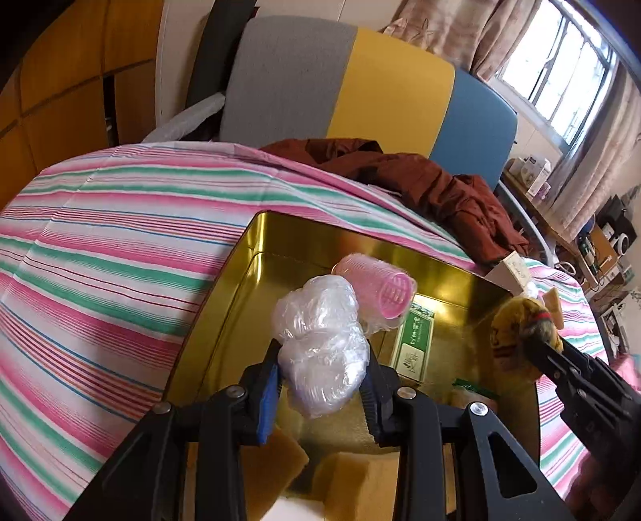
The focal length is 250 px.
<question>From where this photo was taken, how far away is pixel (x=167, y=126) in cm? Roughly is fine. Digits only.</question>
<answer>42</answer>
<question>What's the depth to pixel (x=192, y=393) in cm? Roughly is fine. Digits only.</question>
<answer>13</answer>
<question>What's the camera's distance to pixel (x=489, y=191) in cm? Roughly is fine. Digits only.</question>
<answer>56</answer>
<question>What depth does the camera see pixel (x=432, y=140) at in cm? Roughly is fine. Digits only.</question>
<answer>71</answer>
